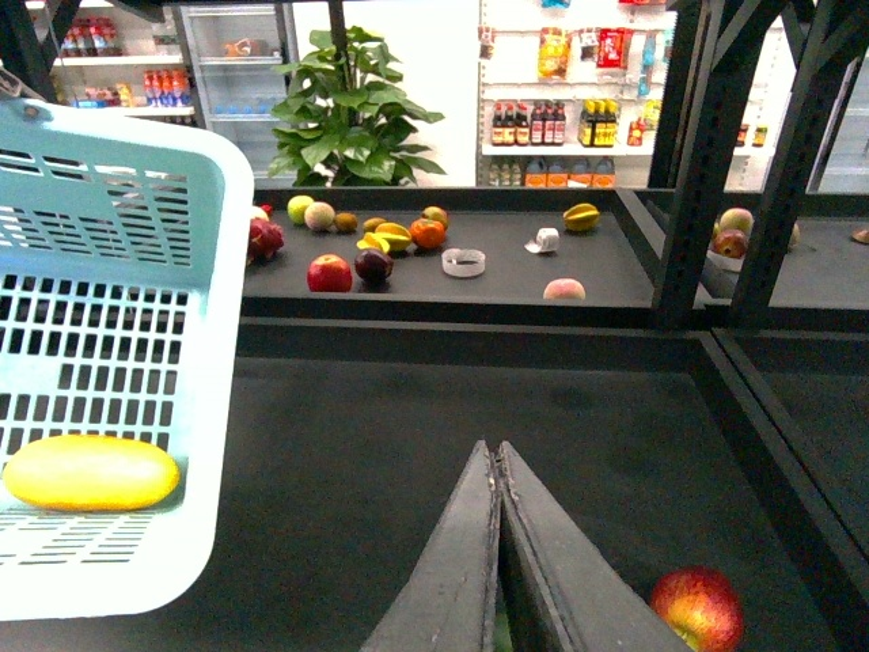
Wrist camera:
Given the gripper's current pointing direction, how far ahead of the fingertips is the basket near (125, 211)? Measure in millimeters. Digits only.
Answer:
316
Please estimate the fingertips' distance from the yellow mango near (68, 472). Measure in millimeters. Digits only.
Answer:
413
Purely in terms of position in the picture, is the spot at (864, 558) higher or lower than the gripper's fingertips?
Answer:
lower
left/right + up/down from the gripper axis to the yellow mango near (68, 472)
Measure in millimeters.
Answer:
left by 279 and down by 217
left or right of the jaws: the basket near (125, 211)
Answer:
left
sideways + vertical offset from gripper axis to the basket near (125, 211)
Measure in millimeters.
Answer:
left by 240 and down by 53
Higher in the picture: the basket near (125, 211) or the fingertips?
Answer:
the basket near (125, 211)
